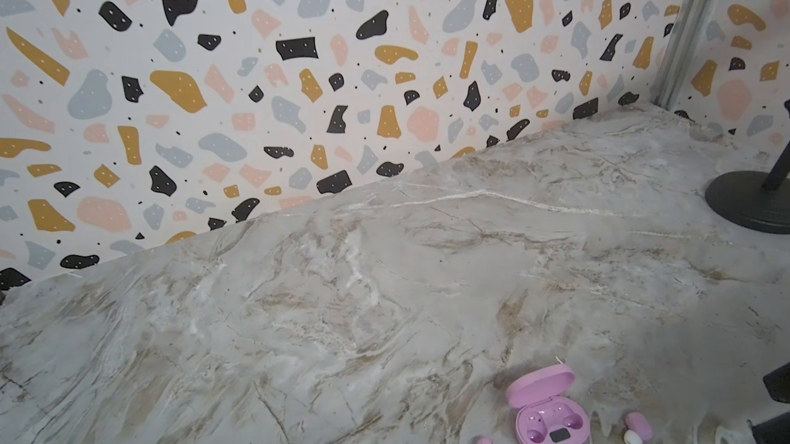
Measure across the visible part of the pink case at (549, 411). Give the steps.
Actual size ~ 5.4 cm
Edges: (515, 422), (576, 403)
Apparent size = sqrt((576 - 515)**2 + (422 - 403)**2) = 64 px
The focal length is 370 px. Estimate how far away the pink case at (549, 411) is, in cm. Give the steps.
Distance from the camera = focal length * actual size / apparent size = 370 * 5.4 / 64 = 31.2 cm
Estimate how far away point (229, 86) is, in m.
0.490
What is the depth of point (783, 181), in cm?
46.9
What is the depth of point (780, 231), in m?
0.433
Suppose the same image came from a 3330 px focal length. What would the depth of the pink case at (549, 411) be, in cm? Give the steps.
Distance from the camera = focal length * actual size / apparent size = 3330 * 5.4 / 64 = 281.0 cm
